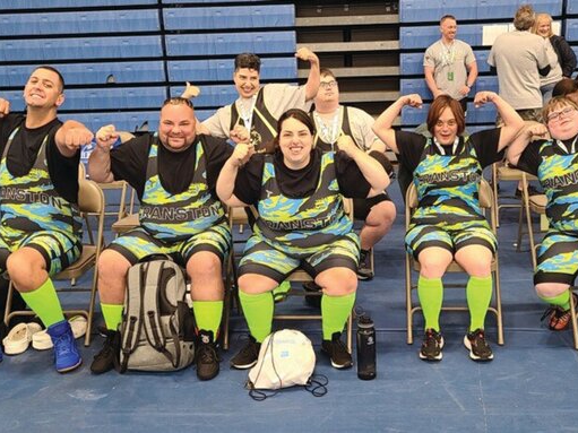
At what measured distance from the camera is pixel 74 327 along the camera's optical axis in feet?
12.2

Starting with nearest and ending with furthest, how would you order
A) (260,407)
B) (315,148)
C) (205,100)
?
(260,407)
(315,148)
(205,100)

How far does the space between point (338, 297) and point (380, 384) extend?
1.42ft

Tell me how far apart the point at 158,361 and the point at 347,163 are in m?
1.30

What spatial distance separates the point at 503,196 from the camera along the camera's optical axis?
6.40 m

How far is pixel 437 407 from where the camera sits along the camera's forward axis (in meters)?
2.71

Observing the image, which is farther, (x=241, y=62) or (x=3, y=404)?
(x=241, y=62)

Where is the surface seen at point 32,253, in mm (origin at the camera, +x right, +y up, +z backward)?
(-1215, -177, -3220)

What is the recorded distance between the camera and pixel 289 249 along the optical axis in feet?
10.6

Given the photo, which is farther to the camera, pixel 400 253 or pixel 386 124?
pixel 400 253

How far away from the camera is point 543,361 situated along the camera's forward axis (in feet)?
10.1

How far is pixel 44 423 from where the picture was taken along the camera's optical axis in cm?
278

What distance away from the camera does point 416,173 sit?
351cm

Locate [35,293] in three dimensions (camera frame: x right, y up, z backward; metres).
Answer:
(-1.20, -0.37, -3.22)

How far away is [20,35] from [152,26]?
172cm

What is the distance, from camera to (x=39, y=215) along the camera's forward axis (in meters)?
3.46

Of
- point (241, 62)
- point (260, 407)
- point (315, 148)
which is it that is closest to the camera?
point (260, 407)

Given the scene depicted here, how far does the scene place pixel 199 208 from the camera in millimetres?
3389

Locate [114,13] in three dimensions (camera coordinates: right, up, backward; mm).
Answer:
(-2186, 2565, -8475)

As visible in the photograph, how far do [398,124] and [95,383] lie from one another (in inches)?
250

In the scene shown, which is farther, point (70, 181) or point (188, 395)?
point (70, 181)

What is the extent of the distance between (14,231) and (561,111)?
9.32ft

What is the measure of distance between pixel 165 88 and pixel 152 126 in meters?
0.52
